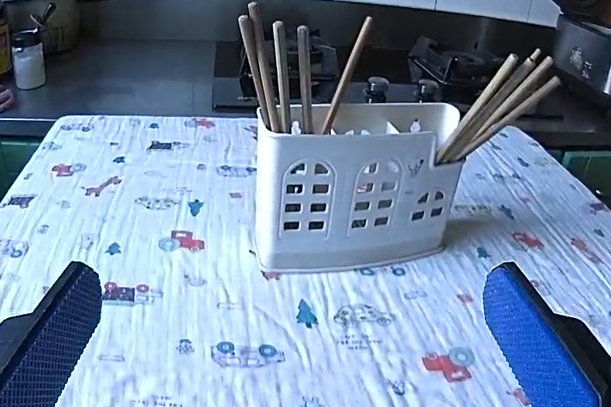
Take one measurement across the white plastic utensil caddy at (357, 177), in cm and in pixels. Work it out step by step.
Physical size ≈ 15.6 cm
Edge pixels: (356, 104), (360, 266)
Apparent size = √((360 − 356)² + (266 − 104)²) = 162 px
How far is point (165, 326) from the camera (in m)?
0.36
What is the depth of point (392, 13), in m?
1.26
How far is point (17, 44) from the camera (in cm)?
80.0
